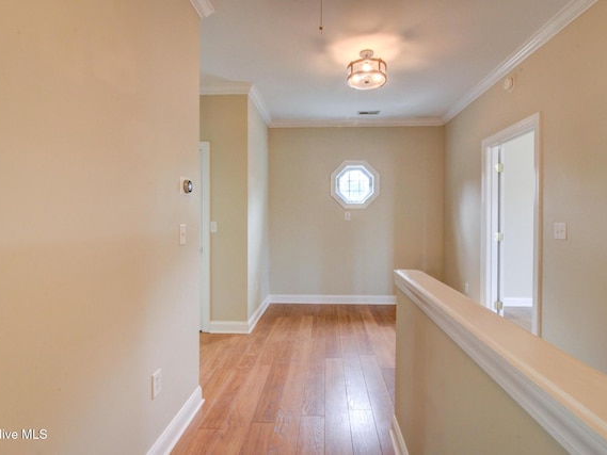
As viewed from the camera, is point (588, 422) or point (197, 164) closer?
point (588, 422)

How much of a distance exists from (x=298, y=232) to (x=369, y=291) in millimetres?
1331

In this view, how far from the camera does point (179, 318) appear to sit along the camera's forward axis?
175cm

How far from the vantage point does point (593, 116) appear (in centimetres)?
197

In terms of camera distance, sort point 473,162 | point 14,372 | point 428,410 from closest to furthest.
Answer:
point 14,372
point 428,410
point 473,162

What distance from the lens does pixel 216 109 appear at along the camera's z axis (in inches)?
128

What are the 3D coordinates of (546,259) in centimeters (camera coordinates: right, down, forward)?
(176, 23, 236)

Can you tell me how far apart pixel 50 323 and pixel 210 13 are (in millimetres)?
2041

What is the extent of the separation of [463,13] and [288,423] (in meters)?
2.87

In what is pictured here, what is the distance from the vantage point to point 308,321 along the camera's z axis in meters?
3.81

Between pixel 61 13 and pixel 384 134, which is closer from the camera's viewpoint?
pixel 61 13

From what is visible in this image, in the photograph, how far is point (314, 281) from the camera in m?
4.59

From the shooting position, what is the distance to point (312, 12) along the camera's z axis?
2.10 m

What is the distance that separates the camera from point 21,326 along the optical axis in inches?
31.9

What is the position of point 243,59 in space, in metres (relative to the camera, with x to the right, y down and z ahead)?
(-0.52, -1.45, 2.69)

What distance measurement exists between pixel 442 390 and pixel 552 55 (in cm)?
254

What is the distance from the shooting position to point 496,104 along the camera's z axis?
3.09 meters

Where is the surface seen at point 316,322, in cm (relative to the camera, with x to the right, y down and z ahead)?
(15, 114, 377)

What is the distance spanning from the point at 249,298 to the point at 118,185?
2386 mm

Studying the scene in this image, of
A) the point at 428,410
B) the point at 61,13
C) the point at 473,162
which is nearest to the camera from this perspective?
the point at 61,13

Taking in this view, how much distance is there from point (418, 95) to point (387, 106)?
1.34 feet

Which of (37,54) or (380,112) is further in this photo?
(380,112)

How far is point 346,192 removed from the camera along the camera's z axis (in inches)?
181
